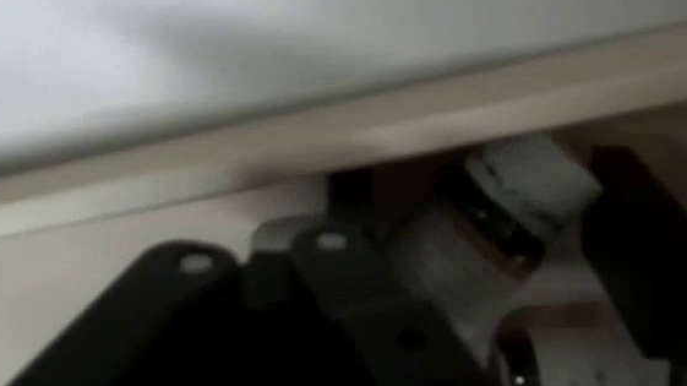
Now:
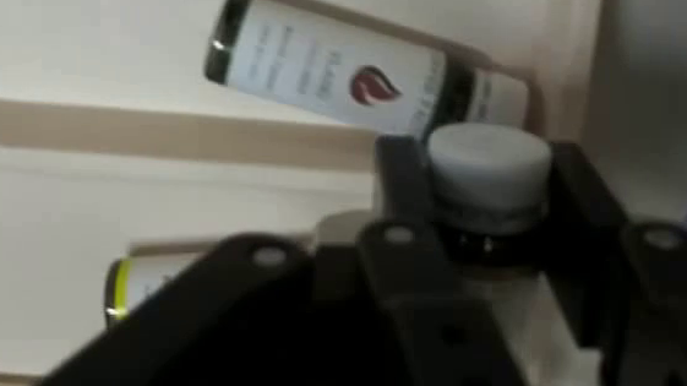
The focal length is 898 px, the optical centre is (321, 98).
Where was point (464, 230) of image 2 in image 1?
moved
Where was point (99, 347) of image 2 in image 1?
on the gripper
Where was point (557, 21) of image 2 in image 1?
out of view
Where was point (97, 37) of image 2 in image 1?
out of view
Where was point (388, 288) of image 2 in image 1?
on the gripper
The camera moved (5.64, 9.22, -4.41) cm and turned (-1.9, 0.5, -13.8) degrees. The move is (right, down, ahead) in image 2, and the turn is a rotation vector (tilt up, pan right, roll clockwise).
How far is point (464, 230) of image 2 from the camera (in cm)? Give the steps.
In image 1: it moved, so can't triangulate
Estimated depth: about 15.3 cm
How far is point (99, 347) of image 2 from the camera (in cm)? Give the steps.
In image 1: it moves with the camera, so can't triangulate
Estimated depth: about 10.1 cm
